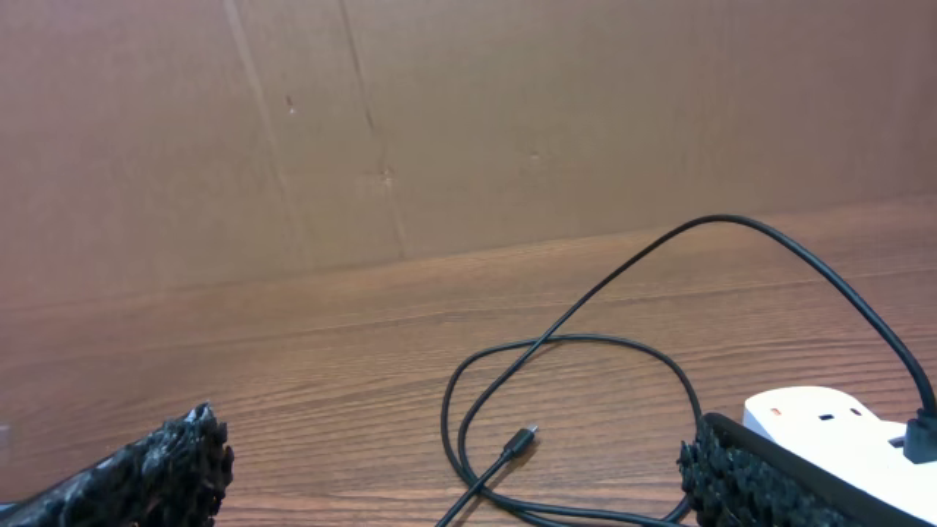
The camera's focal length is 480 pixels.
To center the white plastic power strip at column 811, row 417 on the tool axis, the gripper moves 20.2 cm right and 12.6 cm down.
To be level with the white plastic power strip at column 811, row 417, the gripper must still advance 14.2 cm.
